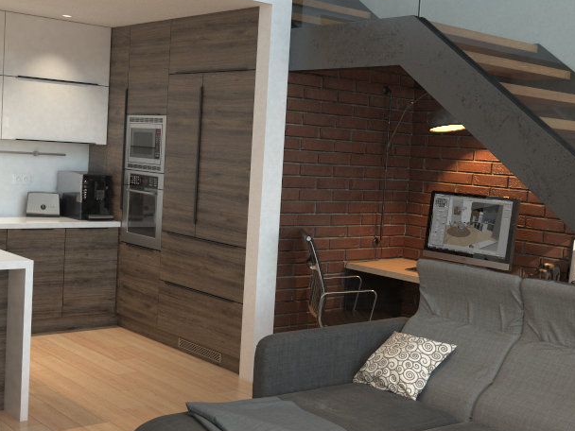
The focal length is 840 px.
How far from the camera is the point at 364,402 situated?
3.71 meters

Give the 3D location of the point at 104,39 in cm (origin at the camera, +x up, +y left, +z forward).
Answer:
(142, 147, 678)

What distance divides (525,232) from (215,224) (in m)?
2.06

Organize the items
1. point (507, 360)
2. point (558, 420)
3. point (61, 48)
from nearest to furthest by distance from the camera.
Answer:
1. point (558, 420)
2. point (507, 360)
3. point (61, 48)

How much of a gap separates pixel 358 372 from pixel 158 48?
3243mm

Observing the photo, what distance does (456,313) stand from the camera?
13.7 ft

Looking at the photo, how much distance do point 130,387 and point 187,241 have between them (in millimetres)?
1211

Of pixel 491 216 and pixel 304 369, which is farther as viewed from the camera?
pixel 491 216

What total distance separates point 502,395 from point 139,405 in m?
2.14

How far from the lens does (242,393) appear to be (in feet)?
16.9

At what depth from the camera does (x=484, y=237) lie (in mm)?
5426

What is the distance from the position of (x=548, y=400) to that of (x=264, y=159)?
2.45 m

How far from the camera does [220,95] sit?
5.65m

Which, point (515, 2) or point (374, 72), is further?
point (374, 72)

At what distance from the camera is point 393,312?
618cm

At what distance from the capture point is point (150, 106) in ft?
20.8

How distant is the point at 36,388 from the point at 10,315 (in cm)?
70

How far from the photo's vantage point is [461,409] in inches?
147

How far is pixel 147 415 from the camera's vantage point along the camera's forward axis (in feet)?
15.2

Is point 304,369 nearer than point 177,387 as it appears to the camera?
Yes

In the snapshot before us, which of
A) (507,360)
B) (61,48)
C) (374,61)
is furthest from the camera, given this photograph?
(61,48)

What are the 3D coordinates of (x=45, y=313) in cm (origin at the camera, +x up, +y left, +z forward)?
(-74, 183, 641)

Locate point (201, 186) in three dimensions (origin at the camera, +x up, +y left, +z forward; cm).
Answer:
(20, 59, 583)
